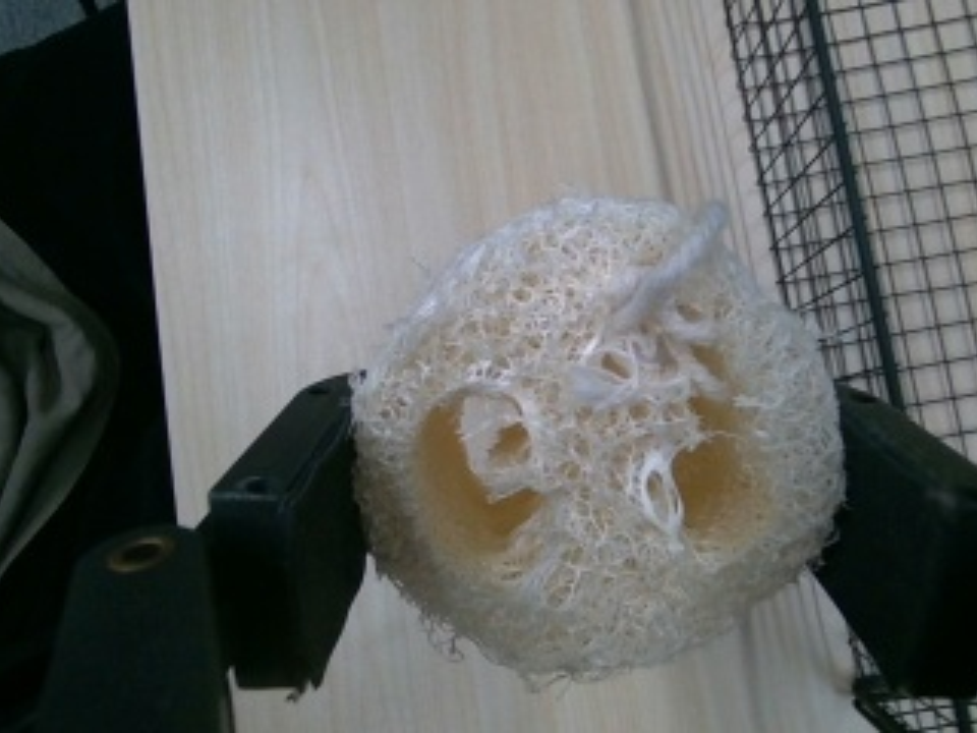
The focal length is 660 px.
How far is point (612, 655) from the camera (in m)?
0.073
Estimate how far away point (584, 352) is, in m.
0.066
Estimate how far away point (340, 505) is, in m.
0.076
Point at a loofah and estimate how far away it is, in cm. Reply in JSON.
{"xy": [599, 474], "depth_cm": 6.9}
